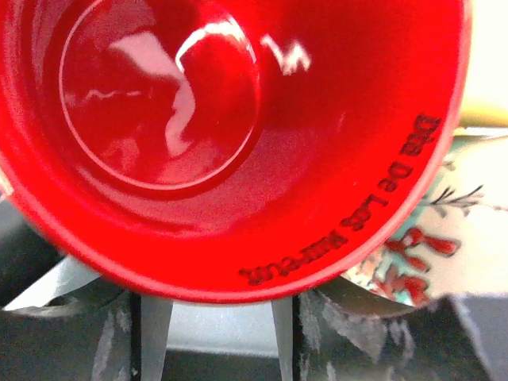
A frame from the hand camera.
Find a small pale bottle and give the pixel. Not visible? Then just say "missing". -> missing
